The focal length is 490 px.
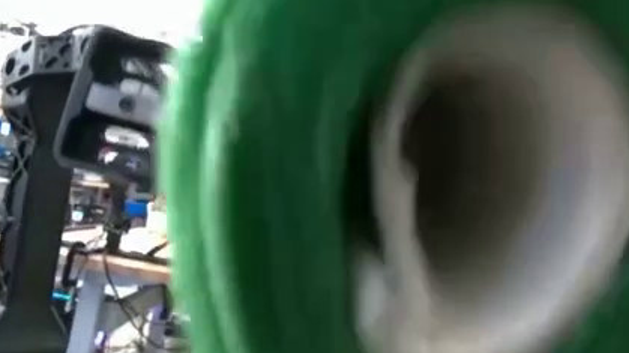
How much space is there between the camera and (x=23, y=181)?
0.445 meters

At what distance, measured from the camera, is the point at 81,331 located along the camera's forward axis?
6.159 feet

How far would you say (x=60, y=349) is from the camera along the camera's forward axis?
1.493 feet

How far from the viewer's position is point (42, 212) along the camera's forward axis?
455 mm

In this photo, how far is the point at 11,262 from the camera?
440 mm

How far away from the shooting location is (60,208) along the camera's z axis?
469 millimetres
